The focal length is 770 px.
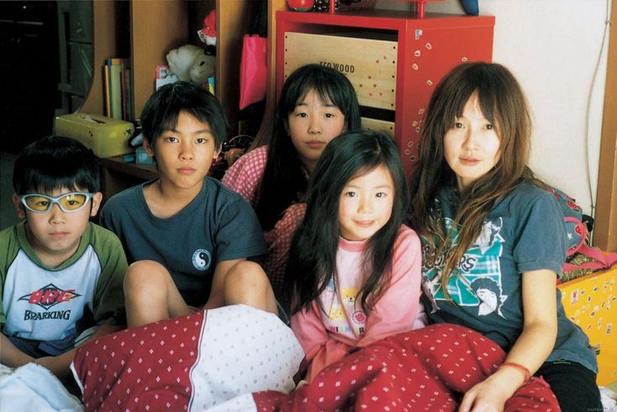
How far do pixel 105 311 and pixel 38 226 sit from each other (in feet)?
0.77

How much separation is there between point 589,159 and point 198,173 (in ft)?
3.41

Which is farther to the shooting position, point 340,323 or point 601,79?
point 601,79

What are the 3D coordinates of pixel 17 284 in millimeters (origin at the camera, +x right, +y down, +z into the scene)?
(-622, 168, 1652)

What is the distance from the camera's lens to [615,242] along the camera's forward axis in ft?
6.79

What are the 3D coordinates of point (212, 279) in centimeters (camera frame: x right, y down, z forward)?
(-22, 17, 176)

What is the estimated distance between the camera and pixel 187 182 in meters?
1.74

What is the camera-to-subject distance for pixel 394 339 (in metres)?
1.44

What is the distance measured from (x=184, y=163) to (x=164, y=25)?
53.1 inches

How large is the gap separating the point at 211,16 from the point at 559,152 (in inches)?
48.6

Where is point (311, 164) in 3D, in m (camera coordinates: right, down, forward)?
(0.01, -0.11, 2.09)

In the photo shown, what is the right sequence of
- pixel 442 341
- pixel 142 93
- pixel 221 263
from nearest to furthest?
pixel 442 341 < pixel 221 263 < pixel 142 93

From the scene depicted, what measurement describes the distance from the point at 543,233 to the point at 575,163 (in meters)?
0.69

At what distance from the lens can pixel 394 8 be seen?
246cm

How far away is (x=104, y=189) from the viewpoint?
2895mm

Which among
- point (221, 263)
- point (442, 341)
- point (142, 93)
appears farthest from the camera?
point (142, 93)

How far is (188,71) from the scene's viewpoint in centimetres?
281

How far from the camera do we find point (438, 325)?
149 cm

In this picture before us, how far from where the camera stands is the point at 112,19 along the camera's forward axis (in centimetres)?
304

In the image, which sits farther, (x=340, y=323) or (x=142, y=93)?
(x=142, y=93)

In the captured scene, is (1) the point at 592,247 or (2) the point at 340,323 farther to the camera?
(1) the point at 592,247

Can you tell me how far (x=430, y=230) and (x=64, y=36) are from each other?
125 inches

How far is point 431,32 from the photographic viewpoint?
2.03 metres
